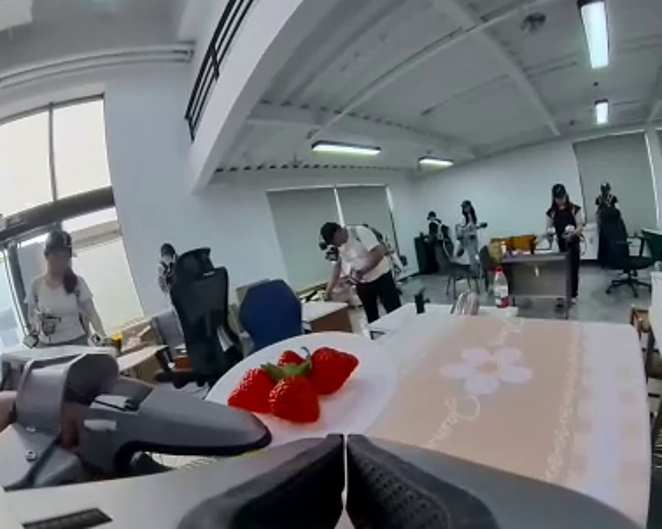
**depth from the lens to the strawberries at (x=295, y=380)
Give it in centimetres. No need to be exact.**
That's 15 cm.

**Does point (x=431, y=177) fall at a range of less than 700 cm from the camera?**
Yes.

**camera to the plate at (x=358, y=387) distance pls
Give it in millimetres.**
Somewhere near 154 mm.

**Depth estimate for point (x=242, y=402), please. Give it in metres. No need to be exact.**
About 0.15 m from the camera.

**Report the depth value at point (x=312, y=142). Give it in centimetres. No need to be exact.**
It's about 344 cm away.

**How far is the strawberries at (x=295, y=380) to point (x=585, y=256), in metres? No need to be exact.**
Estimated: 5.31 m.

